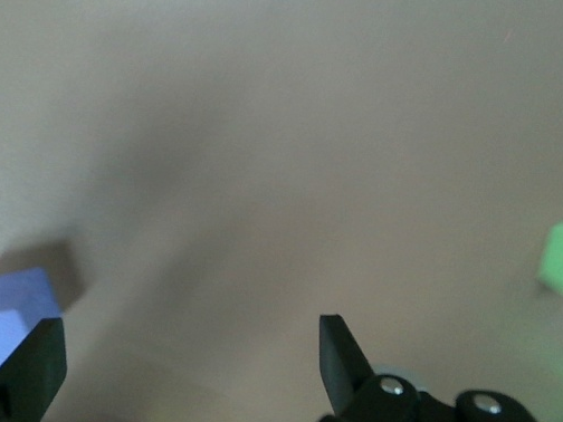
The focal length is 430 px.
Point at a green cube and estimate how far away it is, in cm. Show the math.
Position in the image: (557, 271)
Edge pixels: (557, 224), (557, 290)
Apparent span = 290 - 224 = 66 px
True span ~ 6.7 cm
Depth = focal length * true span / apparent span = 430 * 6.7 / 66 = 43.7 cm
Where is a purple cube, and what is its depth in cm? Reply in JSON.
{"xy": [7, 305], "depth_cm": 34.1}
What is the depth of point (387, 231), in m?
0.41
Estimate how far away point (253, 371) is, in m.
0.46
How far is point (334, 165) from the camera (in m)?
0.38
